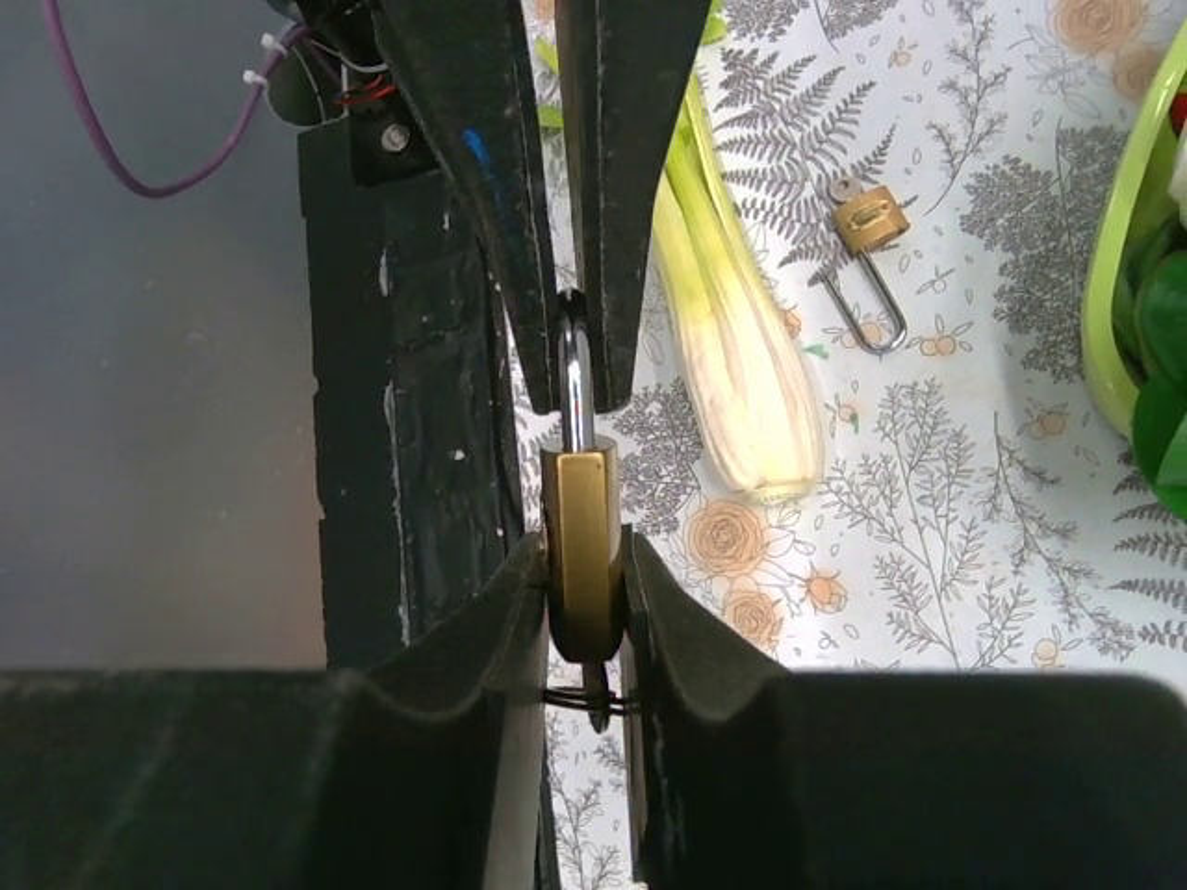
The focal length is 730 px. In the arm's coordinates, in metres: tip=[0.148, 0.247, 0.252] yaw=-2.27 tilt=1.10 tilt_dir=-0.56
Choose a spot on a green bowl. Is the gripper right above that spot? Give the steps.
Green bowl: pixel (1139, 204)
Where the gripper would land: (712, 585)
Gap right in the picture ≈ 0.181 m
Gap up in the picture ≈ 0.145 m
Picture right, in the arm's axes = (cos(yaw), sin(yaw)) = (cos(-2.27), sin(-2.27)) = (-0.644, -0.765)
Picture up, in the arm's axes = (-sin(yaw), cos(yaw)) = (0.765, -0.644)
Move = gap right · picture right + gap up · picture up = 0.181 · (-0.644, -0.765) + 0.145 · (0.765, -0.644) = (-0.006, -0.232) m
Goal = tip + move = (0.148, 0.247) + (-0.006, -0.232) = (0.142, 0.015) m
Distance to move = √((-0.006)² + (-0.232)²) = 0.232 m
Lined up (within 0.02 m)? 0.232 ≥ 0.02, so no
